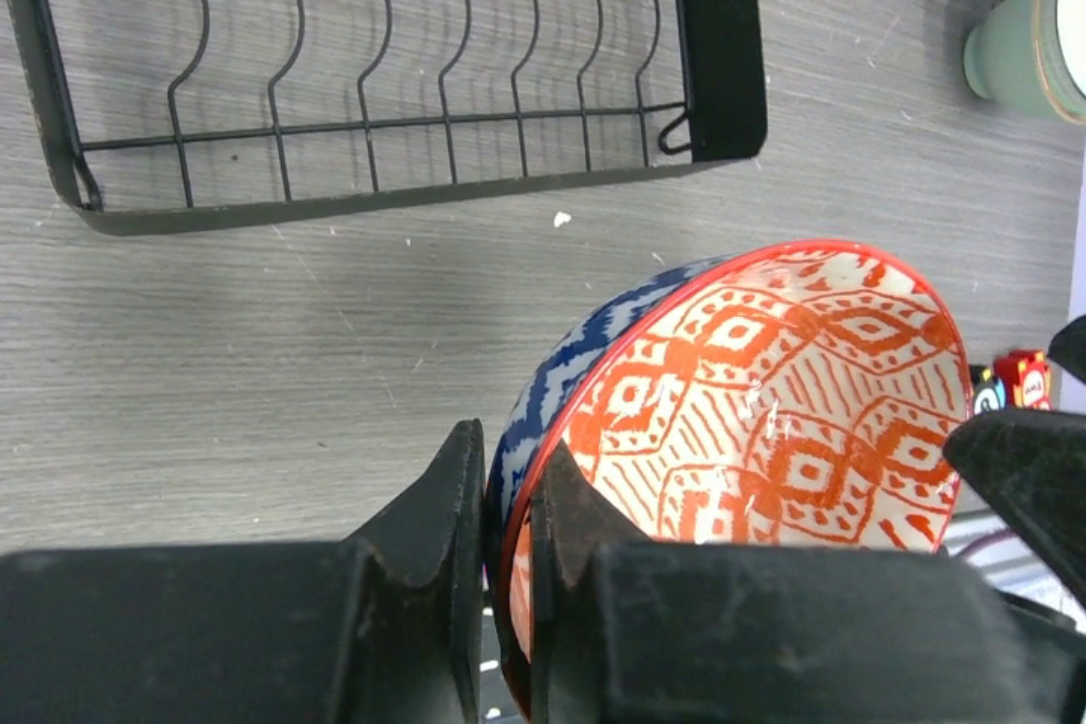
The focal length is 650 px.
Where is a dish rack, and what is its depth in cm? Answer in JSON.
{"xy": [233, 113], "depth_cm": 26.5}
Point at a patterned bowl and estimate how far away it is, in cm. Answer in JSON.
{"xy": [751, 395], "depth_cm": 17.1}
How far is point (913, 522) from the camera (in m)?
0.158
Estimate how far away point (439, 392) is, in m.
0.315
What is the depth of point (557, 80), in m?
0.327
